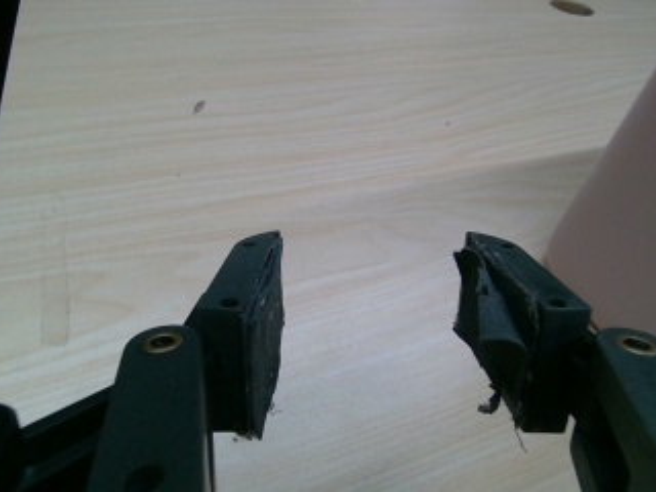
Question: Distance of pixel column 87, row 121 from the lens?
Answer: The depth is 26.2 centimetres.

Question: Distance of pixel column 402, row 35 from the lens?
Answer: The depth is 39.4 centimetres.

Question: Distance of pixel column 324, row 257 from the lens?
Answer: The depth is 20.8 centimetres.

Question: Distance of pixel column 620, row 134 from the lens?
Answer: The depth is 16.4 centimetres.

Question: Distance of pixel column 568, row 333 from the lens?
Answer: The depth is 7.2 centimetres.

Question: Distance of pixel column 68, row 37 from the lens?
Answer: The depth is 33.0 centimetres.

